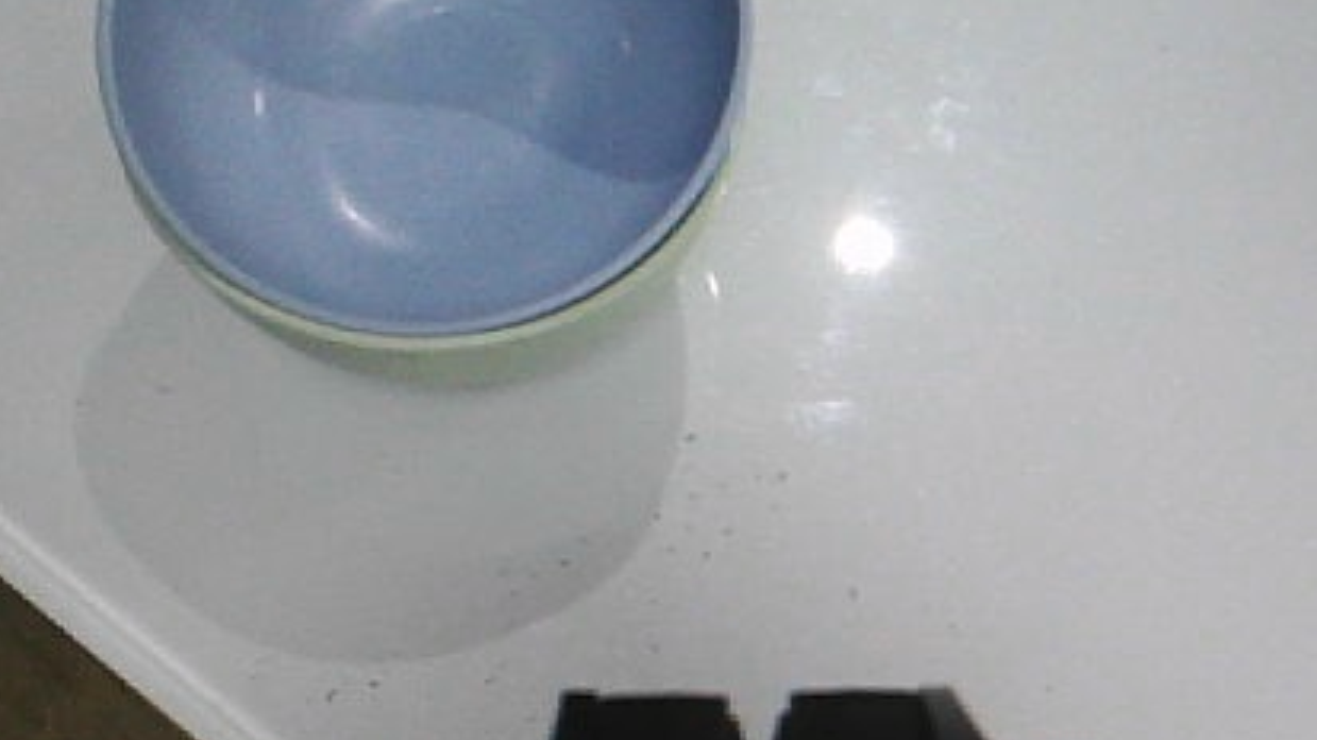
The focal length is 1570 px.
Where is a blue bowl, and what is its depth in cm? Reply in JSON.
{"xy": [425, 39], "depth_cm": 37.9}
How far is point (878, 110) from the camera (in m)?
0.418
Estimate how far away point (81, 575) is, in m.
0.348
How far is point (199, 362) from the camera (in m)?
0.372
